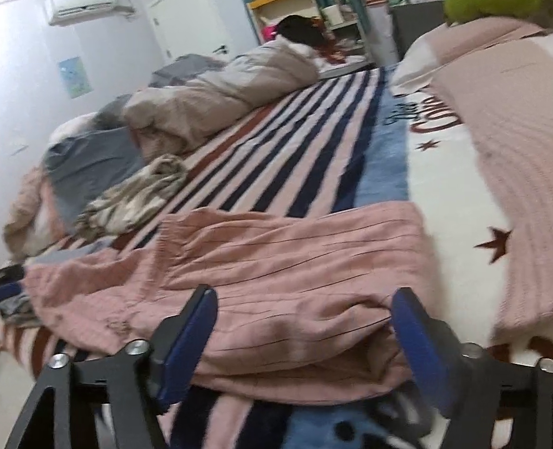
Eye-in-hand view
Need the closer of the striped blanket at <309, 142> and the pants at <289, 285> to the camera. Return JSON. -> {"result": "pants"}
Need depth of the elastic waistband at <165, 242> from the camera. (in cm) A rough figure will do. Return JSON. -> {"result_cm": 31}
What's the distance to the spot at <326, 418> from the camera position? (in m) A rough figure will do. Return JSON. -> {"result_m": 0.16}
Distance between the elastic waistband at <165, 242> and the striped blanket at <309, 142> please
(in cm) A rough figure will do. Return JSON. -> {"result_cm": 40}
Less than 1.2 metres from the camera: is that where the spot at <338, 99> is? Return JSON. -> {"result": true}
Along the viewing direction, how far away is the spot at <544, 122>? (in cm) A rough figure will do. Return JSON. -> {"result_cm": 19}
